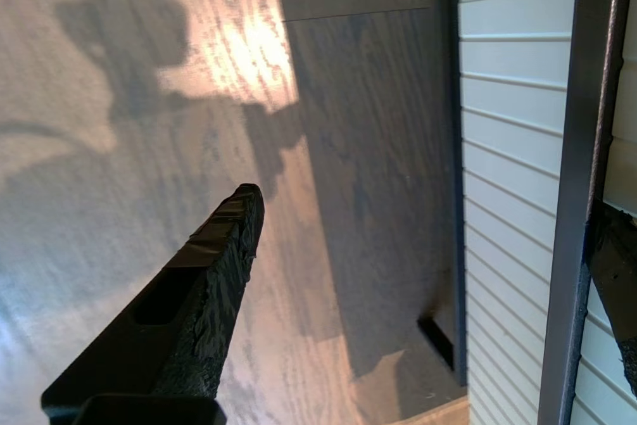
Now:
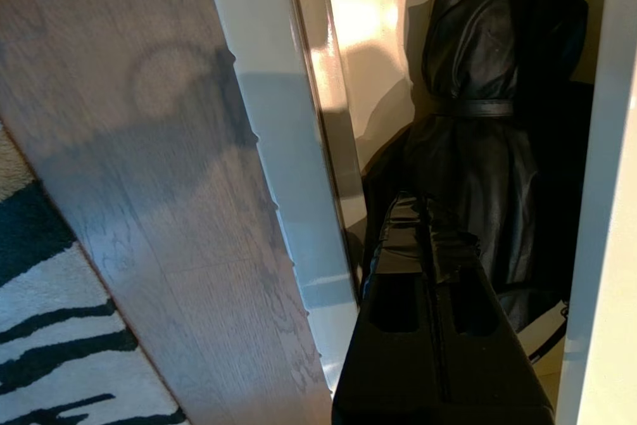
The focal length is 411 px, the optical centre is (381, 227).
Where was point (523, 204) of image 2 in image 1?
out of view
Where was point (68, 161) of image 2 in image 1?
out of view
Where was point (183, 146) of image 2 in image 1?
[108, 224]
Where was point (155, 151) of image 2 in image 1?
[58, 234]
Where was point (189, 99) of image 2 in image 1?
[117, 152]
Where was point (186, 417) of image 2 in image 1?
out of view
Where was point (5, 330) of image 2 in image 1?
out of view
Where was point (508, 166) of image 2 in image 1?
out of view
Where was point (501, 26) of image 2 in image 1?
out of view
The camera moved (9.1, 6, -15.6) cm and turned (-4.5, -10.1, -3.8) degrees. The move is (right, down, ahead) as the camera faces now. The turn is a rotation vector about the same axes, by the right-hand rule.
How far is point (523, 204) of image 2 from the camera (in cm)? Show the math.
Match in image 1: out of view, so can't triangulate
Depth by eye: about 18.8 cm
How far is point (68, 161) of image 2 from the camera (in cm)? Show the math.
Match in image 1: out of view, so can't triangulate
Depth by eye: about 50.4 cm
